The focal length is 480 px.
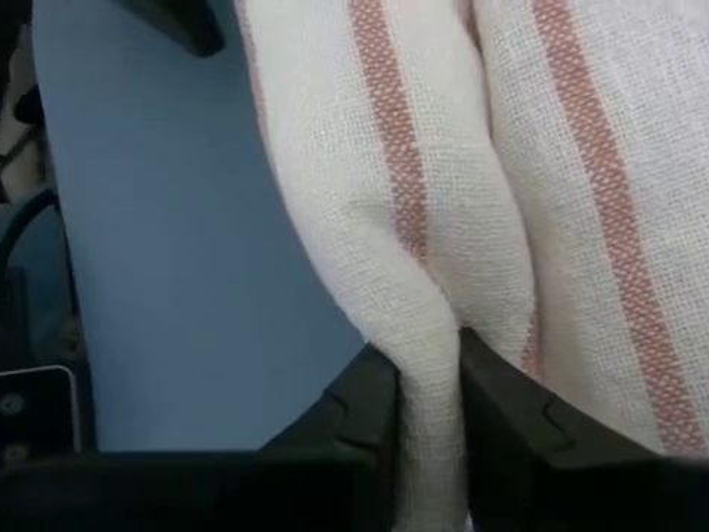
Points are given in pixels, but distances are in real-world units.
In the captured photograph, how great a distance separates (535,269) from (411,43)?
64 mm

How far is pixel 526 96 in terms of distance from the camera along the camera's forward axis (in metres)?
0.12

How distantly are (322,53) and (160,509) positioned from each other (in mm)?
107

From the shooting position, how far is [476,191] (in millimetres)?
110

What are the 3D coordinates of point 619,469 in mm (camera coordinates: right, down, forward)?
(24, 19, 42)

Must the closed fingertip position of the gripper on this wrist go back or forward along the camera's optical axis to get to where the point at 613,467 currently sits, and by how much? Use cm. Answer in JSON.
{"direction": "back", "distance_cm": 6.5}

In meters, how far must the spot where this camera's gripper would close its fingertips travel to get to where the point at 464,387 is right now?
0.02

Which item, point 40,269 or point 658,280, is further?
point 40,269

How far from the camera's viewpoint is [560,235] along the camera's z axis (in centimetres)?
11.6

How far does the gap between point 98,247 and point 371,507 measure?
18.6cm

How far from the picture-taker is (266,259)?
0.16 meters

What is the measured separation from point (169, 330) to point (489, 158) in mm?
130

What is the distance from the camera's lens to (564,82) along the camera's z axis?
116mm

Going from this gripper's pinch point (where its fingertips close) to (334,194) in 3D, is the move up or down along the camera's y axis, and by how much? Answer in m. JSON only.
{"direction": "up", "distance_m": 0.035}

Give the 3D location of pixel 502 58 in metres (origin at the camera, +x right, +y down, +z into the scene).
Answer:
(0.039, -0.054, 0.123)

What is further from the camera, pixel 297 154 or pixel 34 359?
pixel 34 359

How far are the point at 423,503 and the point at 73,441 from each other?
0.579 ft

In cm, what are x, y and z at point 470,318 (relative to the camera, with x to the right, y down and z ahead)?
(2.8, 1.2, 11.3)

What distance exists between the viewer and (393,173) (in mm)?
109

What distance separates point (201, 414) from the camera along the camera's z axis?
17.0cm

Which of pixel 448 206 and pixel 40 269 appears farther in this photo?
pixel 40 269

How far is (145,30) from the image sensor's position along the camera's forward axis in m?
0.18

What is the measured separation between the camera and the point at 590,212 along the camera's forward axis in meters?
0.11

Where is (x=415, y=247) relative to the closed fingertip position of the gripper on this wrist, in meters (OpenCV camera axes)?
(-0.003, -0.023, 0.003)

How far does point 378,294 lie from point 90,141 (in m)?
0.16
